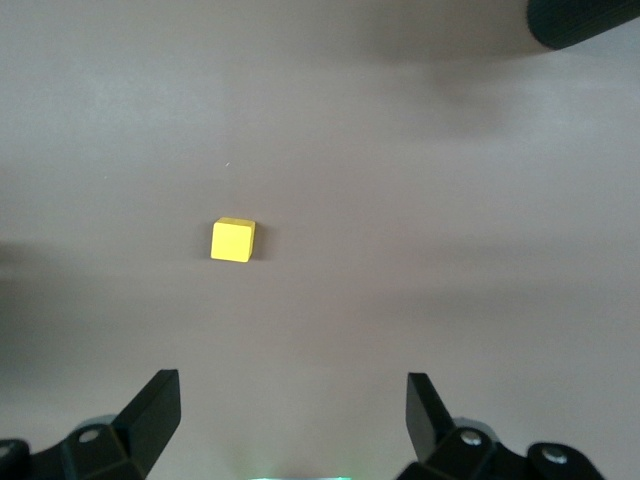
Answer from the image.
Operator: how far do the fingers have to go forward to get to the untouched yellow block
In millimetres, please.
Robot: roughly 359mm
Operator: up/down in my cam frame to face the untouched yellow block
Robot: up
Operator: How far must the arm move sideways so the gripper is aligned with the untouched yellow block in millimetres?
Robot: 106mm left
